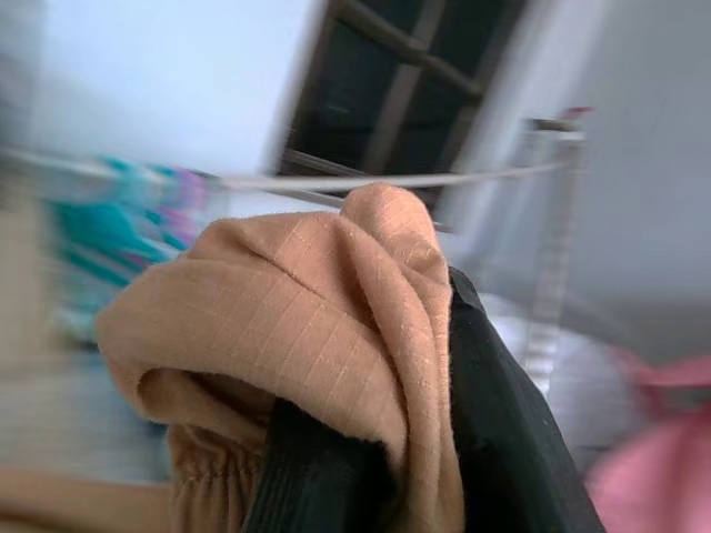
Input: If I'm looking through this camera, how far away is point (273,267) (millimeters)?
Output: approximately 65 millimeters
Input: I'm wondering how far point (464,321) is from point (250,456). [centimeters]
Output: approximately 4.6 centimeters
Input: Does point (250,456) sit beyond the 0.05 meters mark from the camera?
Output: yep
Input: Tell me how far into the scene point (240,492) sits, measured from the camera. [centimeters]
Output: approximately 8.1 centimeters
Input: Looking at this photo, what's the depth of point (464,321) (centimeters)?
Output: approximately 7.0 centimeters
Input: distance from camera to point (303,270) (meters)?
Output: approximately 0.064 meters
